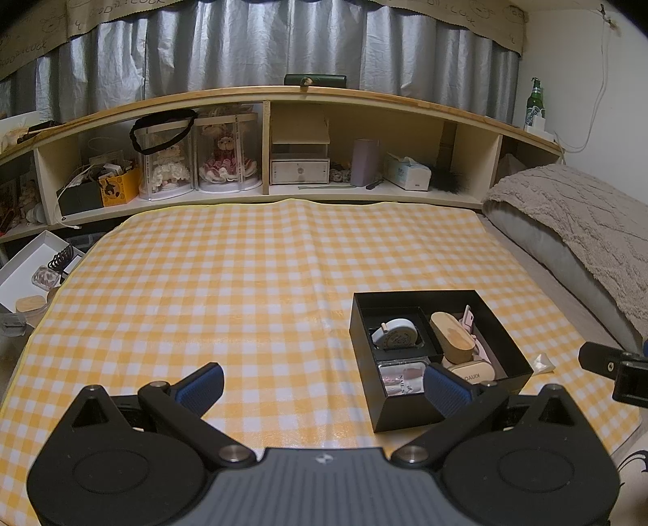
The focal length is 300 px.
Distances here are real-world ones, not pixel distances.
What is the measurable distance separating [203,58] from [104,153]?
0.451 m

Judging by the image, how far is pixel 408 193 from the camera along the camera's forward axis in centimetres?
83.2

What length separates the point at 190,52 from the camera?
25.98 inches

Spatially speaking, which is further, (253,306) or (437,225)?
(437,225)

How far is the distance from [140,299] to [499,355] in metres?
0.545

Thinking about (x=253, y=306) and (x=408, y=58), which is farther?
(x=408, y=58)

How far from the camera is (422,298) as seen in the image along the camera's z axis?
16.60 inches

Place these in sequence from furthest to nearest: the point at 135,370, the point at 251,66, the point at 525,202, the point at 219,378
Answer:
the point at 251,66 → the point at 525,202 → the point at 135,370 → the point at 219,378

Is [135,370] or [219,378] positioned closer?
[219,378]

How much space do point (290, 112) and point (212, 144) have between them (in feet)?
0.790

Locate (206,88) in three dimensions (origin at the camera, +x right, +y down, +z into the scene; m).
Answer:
(-0.371, -0.656, 0.740)

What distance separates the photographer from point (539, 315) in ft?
1.569

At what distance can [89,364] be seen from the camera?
307mm

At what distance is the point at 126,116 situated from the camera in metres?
0.516

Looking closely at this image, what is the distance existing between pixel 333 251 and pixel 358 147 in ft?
1.283

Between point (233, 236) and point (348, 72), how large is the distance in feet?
2.350

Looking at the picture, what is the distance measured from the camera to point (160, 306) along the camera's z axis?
422mm

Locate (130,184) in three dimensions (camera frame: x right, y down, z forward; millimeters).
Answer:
(-552, -317, 696)

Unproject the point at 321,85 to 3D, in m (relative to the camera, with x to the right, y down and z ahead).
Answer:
(-0.005, -0.545, 0.648)

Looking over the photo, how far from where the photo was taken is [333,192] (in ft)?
2.541

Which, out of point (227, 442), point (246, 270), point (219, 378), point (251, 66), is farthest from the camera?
point (251, 66)

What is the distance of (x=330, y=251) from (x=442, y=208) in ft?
1.281

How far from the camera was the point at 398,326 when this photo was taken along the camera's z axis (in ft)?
1.210
